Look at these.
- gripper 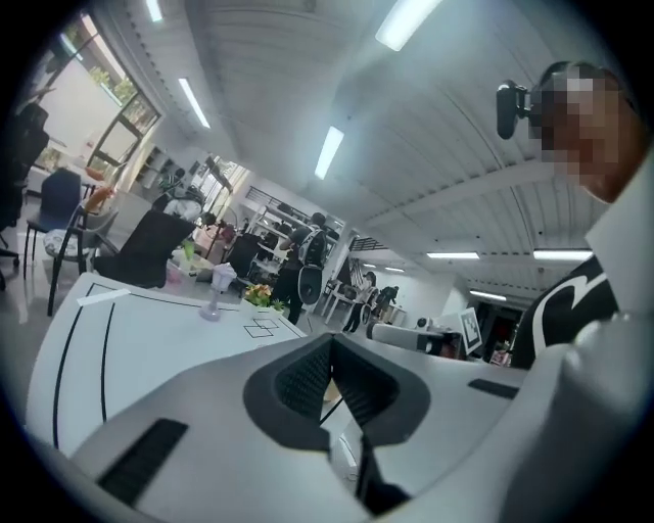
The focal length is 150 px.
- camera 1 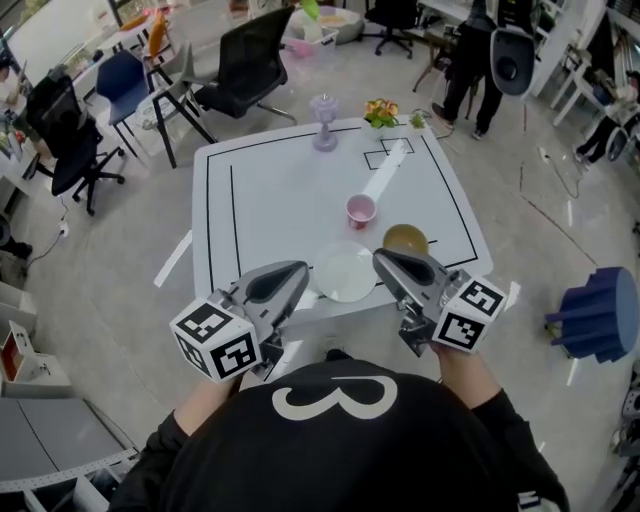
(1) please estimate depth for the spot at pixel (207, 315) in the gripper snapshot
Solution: About 0.41 metres
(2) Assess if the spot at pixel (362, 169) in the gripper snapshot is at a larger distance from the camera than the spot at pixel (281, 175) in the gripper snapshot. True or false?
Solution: False
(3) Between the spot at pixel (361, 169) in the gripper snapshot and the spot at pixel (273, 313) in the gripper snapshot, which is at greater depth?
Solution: The spot at pixel (361, 169) in the gripper snapshot
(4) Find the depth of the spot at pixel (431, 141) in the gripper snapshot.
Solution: About 1.32 metres
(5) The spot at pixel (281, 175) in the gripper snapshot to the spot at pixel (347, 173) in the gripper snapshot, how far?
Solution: About 1.86 metres
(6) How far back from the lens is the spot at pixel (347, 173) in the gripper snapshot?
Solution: About 2.62 metres
